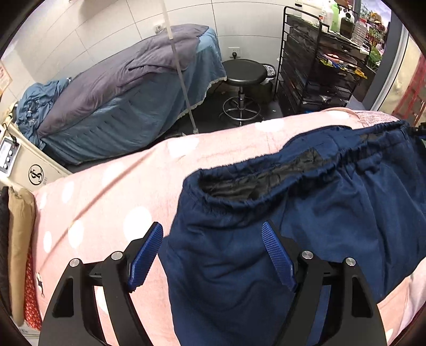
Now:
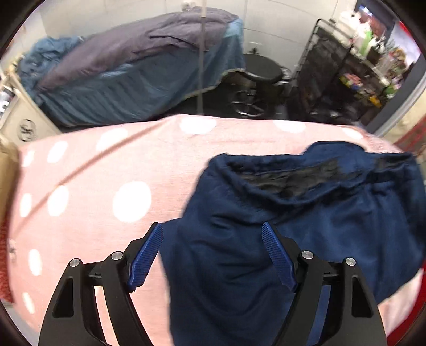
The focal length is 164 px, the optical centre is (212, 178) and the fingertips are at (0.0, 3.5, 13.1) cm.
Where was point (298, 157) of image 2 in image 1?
[275, 155]
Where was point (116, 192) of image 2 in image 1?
[123, 219]
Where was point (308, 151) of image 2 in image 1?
[286, 147]
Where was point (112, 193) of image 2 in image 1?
[121, 220]
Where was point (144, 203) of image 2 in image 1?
[147, 224]
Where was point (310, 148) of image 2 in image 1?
[289, 143]
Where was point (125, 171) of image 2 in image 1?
[127, 199]
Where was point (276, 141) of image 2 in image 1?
[257, 144]
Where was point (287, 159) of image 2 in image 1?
[262, 160]
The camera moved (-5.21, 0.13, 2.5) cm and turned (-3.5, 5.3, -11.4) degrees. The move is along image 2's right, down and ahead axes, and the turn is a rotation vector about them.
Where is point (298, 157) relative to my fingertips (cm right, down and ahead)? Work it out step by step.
Match in image 1: (275, 155)
Lens distortion: too large to triangulate
Depth ≈ 22.6 cm
Right of the camera ≈ 13.3 cm
Down from the camera ≈ -3.2 cm
From the fingertips = (right, down, depth) − fingertips = (13.3, -3.2, 22.6) − (0.0, 3.5, 13.1) = (13.3, -6.7, 9.5) cm
Between the fingers? no
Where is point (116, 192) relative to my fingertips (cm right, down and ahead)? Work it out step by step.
Match in image 1: (123, 219)
Lens distortion: too large to triangulate
Depth ≈ 26.2 cm
Right of the camera ≈ -17.7 cm
Down from the camera ≈ 2.5 cm
From the fingertips = (right, down, depth) − fingertips = (-17.7, 2.5, 26.2) − (0.0, 3.5, 13.1) = (-17.7, -1.0, 13.1) cm
Between the fingers? no
